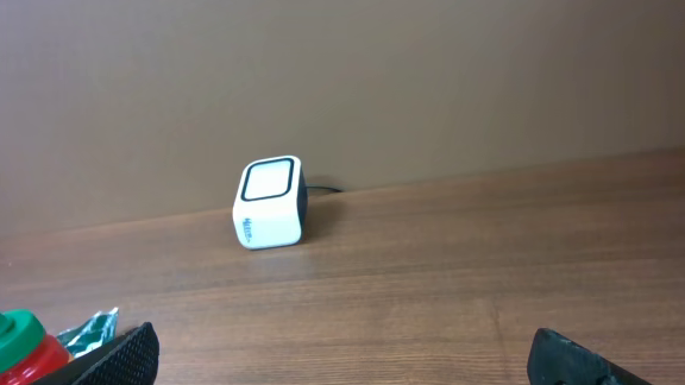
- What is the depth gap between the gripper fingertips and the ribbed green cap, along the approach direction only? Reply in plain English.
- The forward offset of the ribbed green cap from the gripper's fingertips along the approach axis is 0.122 metres.
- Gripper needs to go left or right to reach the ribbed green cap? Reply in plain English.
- Measured against the claw, the ribbed green cap lies left.
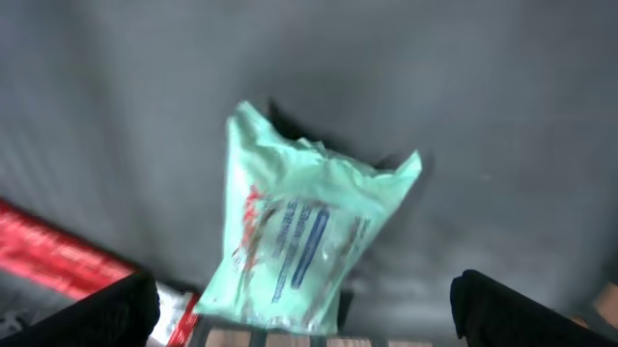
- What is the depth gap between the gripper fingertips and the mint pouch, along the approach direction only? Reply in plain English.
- The forward offset of the mint pouch from the gripper's fingertips along the approach axis is 0.040 metres.
